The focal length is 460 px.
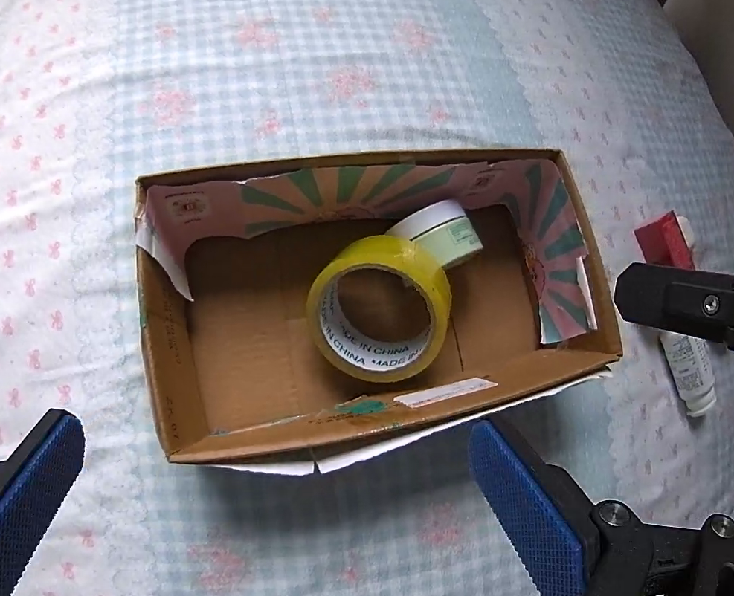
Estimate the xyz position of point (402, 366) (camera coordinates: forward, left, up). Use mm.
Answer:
(312, -25, -47)

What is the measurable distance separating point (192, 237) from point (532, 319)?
0.299 metres

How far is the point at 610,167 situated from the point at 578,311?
0.237 meters

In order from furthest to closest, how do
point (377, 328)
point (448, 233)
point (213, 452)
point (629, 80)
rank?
1. point (629, 80)
2. point (377, 328)
3. point (448, 233)
4. point (213, 452)

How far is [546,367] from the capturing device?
320 millimetres

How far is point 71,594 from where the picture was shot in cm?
25.7

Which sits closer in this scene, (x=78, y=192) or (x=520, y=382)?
(x=520, y=382)

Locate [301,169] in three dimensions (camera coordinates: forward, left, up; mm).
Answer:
(280, 40, 81)

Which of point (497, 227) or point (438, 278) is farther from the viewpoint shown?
point (497, 227)

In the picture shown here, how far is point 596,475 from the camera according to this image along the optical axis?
38.3 cm

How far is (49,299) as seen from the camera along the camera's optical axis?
0.305 metres

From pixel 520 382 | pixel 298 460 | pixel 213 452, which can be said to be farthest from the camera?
pixel 520 382

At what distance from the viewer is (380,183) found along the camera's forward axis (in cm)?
32.0

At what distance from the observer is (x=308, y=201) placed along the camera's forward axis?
323 millimetres

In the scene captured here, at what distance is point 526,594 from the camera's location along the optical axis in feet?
1.119

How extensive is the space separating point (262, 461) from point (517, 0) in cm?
60.9

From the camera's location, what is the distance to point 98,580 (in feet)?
0.879

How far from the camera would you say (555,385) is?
292mm

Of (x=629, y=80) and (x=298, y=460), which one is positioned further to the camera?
(x=629, y=80)

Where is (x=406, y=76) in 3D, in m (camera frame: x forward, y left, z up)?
(0.422, -0.047, 0.219)

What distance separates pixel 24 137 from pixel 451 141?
412mm

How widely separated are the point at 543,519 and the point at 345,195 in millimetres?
282

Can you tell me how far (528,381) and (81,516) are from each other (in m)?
0.346
